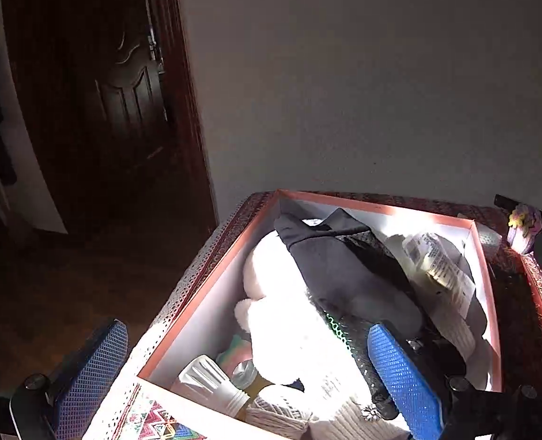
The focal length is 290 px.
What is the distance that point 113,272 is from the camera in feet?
3.64

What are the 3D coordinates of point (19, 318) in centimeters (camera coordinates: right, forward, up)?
(-108.4, 84.6, -42.2)

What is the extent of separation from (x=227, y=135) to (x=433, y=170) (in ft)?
1.88

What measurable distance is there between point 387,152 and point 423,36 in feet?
1.06

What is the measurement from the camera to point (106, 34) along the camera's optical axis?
45.69 inches

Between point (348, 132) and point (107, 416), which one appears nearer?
point (107, 416)

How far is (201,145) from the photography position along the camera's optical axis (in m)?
0.81

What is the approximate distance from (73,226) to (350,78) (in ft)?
4.54

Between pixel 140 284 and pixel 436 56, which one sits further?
pixel 140 284

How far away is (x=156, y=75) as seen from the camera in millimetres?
1678

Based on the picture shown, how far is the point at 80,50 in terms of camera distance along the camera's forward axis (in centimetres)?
103.0

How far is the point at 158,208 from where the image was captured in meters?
1.55

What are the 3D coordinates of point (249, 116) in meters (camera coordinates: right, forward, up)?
(-0.054, 0.733, 0.275)

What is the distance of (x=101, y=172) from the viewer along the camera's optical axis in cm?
136.0

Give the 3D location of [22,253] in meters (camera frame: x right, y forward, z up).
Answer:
(-1.462, 1.241, -0.179)

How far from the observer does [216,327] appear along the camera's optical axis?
32.5 cm

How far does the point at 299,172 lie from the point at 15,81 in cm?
124.6

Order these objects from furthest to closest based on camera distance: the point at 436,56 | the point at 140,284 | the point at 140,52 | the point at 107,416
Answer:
the point at 140,52 > the point at 140,284 > the point at 436,56 > the point at 107,416

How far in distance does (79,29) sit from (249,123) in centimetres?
115.8

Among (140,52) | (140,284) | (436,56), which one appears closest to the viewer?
(436,56)

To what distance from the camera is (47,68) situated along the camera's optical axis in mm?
888

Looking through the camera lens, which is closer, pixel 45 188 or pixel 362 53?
pixel 362 53

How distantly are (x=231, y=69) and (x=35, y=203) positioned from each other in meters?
1.28
